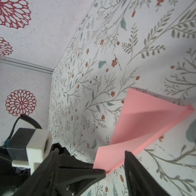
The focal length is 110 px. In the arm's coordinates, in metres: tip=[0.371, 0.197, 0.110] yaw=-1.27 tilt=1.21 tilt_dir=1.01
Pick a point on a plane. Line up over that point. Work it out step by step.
Plane: at (144, 122)
Where the gripper would land: (153, 149)
Error right in the image ≈ -0.006 m
Error up in the image ≈ 0.033 m
Image right, in the arm's axes = (cos(yaw), sin(yaw)) = (cos(-1.27), sin(-1.27)) = (0.296, -0.955)
Image up, in the arm's axes = (-sin(yaw), cos(yaw)) = (0.955, 0.296)
Move = error right × image right + error up × image up = -0.006 × (0.296, -0.955) + 0.033 × (0.955, 0.296) = (0.030, 0.015) m
Goal = tip + move = (0.371, 0.197) + (0.030, 0.015) = (0.401, 0.212) m
Distance to move = √(0.030² + 0.015²) = 0.034 m
Already lined up (within 0.02 m)? 0.034 ≥ 0.02, so no
